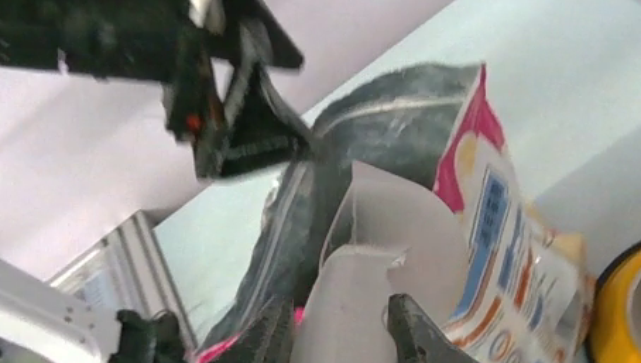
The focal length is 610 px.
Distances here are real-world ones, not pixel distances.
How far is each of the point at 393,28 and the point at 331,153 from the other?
1.843 ft

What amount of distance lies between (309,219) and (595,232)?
349 millimetres

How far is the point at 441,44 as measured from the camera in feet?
2.879

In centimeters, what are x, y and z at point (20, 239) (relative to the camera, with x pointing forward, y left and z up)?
(90.7, 44.2, -8.7)

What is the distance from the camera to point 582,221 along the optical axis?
24.94 inches

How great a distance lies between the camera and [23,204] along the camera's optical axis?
870 mm

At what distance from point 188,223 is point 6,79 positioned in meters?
0.299

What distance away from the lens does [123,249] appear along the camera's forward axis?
0.928 metres

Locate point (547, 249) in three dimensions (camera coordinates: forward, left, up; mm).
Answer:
(461, -175, -53)

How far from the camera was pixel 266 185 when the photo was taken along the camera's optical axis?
2.862 feet

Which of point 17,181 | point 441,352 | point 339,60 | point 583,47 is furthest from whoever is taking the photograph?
point 339,60

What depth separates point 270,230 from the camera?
406 mm

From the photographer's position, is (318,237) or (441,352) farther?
(318,237)

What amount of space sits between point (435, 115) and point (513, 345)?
172mm

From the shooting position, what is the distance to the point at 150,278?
866 millimetres

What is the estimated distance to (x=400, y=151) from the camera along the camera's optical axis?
461 millimetres

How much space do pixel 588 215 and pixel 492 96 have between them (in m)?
0.217

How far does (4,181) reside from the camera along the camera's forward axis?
83.9 cm

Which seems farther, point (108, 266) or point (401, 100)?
point (108, 266)

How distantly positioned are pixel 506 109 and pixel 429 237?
1.990 ft

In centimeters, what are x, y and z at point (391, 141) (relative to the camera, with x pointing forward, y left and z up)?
(45.4, -5.3, 2.8)

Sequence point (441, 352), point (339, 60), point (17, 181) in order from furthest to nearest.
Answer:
1. point (339, 60)
2. point (17, 181)
3. point (441, 352)

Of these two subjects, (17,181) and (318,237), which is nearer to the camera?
(318,237)
